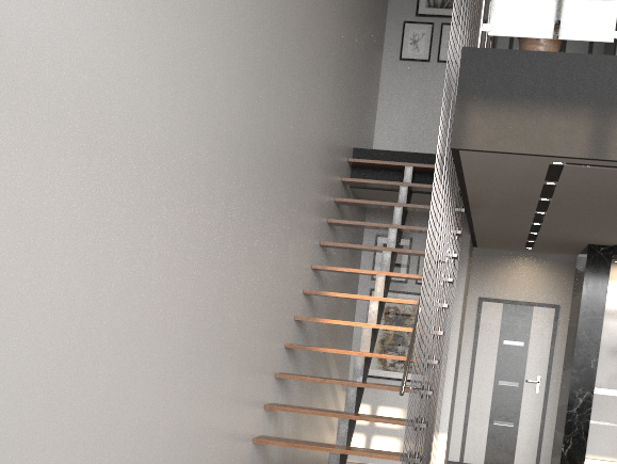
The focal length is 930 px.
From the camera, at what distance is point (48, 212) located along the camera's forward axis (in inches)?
133

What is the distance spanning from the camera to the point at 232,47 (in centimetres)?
540

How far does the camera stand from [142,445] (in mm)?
4356

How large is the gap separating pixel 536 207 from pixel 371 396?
3.46 metres

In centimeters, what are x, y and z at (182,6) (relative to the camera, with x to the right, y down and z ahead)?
(-57, -100, 461)

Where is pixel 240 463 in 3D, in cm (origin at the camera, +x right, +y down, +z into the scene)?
(-46, 153, 612)

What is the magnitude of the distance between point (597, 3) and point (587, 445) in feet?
18.5

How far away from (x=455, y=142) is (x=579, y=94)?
2.53 ft

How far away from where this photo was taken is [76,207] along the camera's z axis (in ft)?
11.8

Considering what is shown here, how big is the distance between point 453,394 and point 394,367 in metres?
0.82

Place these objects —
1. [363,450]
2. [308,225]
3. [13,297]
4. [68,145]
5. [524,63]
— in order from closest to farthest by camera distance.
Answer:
[13,297] → [68,145] → [524,63] → [363,450] → [308,225]

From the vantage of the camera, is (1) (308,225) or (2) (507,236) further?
(2) (507,236)

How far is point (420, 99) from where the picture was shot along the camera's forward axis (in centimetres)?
1066

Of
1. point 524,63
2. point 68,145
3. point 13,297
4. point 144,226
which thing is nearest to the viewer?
point 13,297

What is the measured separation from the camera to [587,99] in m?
5.76

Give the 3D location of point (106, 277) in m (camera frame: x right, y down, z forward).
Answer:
(-0.83, 0.19, 3.88)

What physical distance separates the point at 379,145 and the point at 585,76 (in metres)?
4.99

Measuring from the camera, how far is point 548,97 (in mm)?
5805

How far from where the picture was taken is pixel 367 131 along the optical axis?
33.5ft

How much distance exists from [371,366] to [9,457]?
748 cm

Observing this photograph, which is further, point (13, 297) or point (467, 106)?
point (467, 106)

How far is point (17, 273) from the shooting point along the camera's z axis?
10.5 ft

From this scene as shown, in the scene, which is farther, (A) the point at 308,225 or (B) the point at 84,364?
(A) the point at 308,225
